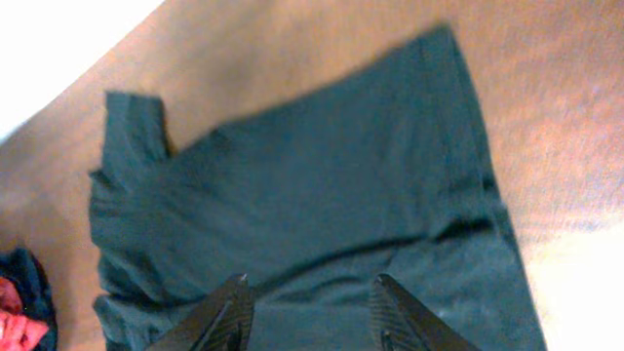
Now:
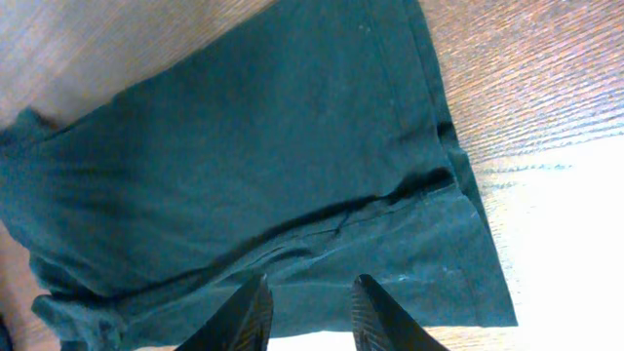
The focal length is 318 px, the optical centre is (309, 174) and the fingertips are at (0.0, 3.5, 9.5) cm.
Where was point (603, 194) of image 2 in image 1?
out of view
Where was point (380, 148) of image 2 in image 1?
[431, 196]
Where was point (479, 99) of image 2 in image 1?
[520, 162]
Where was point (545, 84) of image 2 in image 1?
[578, 156]
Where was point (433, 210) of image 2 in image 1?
[475, 252]
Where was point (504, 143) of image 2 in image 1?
[541, 201]
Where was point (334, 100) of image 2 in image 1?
[396, 151]
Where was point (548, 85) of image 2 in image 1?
[580, 157]
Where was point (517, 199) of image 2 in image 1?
[552, 250]
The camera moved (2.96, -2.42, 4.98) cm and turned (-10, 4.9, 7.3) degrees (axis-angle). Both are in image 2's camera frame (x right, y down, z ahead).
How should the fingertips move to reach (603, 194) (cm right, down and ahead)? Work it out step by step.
In image 1: out of view, so can't triangulate
Depth by eye ≈ 19.0 cm
Right of the camera ≈ 17.8 cm
Down from the camera ≈ 1.2 cm
From the fingertips = (right, down, depth) - fingertips = (17.8, 1.2, 19.0) - (0.0, 3.5, 9.5) = (17.8, -2.3, 9.5) cm
Would closing now pinch that exact spot? no
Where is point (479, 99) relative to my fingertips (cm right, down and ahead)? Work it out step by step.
In image 1: (520, 162)
Lens distortion: small
With the camera's turn undone = (520, 162) rotated by (10, -4.9, -7.3) degrees = (482, 83)
Disparity in y = 83 - 99 = -16 px
Pixels from centre = 83 - 174 = -91 px
Depth = (focal length * move down - pixels from centre * move ahead) / disparity = (318 * (-2.42) - (-91) * 4.98) / (-16) = (-769.56 - (-453.18)) / (-16) = -316.38 / (-16) = 19.8 cm
Right of the camera = (x - centre x) * depth / focal length = (479 - 309) * 19.8 / 318 = 10.6 cm
Down from the camera = (y - centre y) * depth / focal length = (99 - 174) * 19.8 / 318 = -4.7 cm
From the fingertips = (right, down, depth) - fingertips = (10.6, -4.7, 19.8) - (0.0, 3.5, 9.5) = (10.6, -8.2, 10.3) cm
Would closing now pinch that exact spot? no
